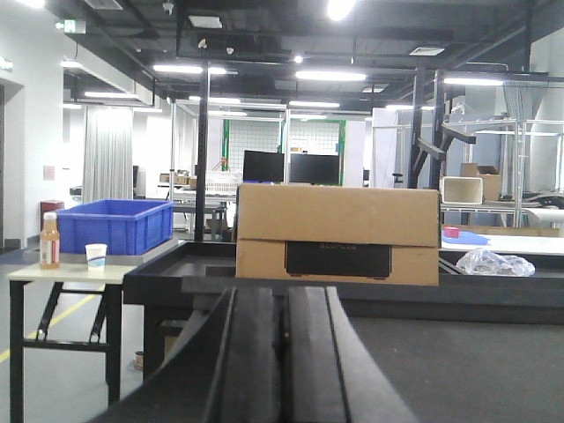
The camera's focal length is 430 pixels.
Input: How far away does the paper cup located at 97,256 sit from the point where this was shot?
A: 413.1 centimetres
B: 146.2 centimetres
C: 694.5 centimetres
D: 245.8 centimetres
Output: B
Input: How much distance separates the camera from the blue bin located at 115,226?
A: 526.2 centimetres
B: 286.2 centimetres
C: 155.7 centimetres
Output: C
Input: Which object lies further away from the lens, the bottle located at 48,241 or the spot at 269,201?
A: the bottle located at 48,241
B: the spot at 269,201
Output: A
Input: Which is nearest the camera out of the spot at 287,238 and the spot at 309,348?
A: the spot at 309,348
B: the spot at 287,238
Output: A
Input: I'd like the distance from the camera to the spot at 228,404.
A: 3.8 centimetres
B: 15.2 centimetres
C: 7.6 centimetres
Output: C
